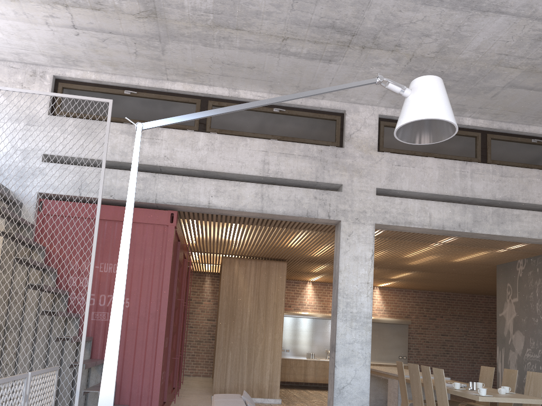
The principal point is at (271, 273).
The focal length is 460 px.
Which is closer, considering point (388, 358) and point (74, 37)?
point (74, 37)

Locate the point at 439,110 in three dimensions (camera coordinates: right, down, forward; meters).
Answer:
(1.16, -1.13, 3.21)

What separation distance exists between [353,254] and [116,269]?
11.3ft

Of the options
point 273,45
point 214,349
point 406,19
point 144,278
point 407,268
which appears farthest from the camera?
point 214,349

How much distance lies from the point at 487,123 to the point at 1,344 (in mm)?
7876

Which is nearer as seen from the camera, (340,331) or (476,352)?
(340,331)

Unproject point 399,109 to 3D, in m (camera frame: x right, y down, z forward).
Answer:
(2.01, -2.56, 7.26)

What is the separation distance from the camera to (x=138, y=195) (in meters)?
6.59

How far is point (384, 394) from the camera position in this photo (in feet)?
34.2

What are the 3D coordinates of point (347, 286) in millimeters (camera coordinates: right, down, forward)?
(1121, 205, 6803)

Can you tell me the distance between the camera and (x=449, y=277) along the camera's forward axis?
11964mm

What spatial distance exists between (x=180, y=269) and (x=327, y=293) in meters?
7.28

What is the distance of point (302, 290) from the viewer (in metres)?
14.8

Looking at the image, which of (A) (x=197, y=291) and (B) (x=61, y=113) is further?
(A) (x=197, y=291)

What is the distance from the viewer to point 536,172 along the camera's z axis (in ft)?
24.4

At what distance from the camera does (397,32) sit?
5.48 meters

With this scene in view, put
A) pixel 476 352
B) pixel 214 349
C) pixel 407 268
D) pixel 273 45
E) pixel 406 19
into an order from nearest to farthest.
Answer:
pixel 406 19, pixel 273 45, pixel 407 268, pixel 214 349, pixel 476 352

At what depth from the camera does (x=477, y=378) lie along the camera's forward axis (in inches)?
595

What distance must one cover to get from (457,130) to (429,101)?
307mm

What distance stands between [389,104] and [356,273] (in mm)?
2683

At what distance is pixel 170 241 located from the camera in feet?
21.9

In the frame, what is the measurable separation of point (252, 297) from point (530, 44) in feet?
22.7

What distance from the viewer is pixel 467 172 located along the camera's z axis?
727 cm
